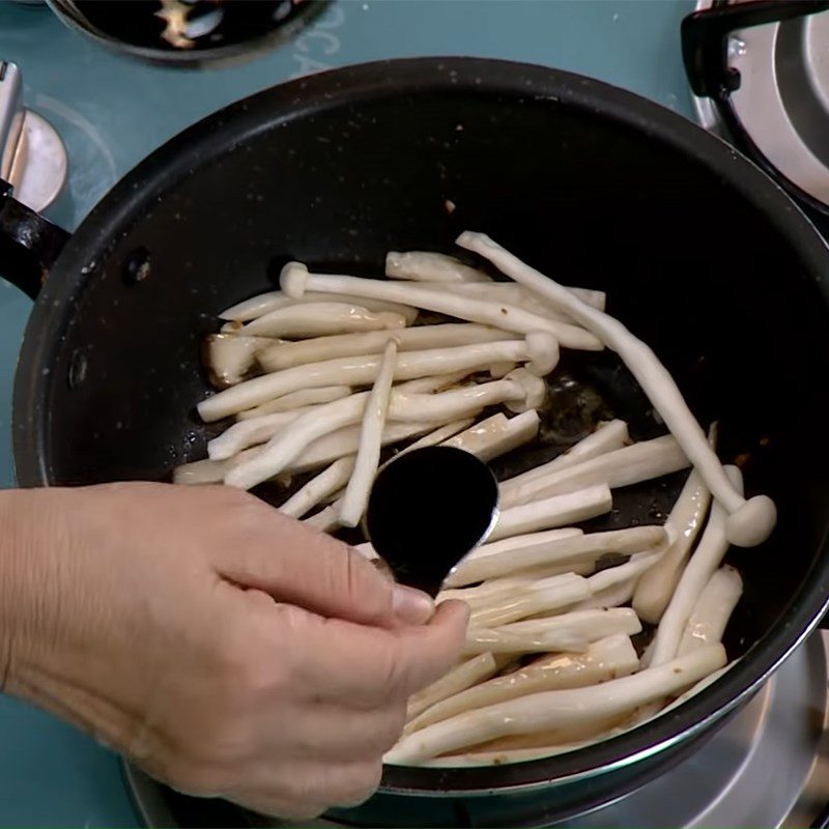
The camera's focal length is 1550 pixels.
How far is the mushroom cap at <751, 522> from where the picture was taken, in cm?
47.4 cm

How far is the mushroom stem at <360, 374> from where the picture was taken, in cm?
51.3 cm

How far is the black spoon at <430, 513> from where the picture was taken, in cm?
44.6 cm

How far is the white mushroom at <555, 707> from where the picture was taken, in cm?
43.8 cm

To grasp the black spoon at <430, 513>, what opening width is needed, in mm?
41 mm

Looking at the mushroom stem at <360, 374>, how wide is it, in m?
0.009 m

